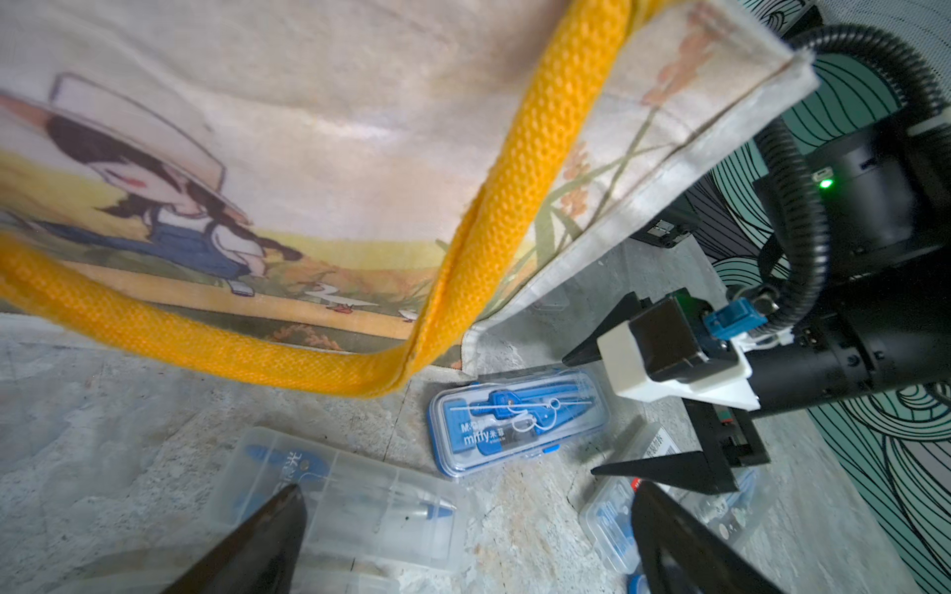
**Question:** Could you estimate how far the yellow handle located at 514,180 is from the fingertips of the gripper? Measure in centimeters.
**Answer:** 7.9 centimeters

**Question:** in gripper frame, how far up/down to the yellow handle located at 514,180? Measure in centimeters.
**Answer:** 7.9 centimeters up

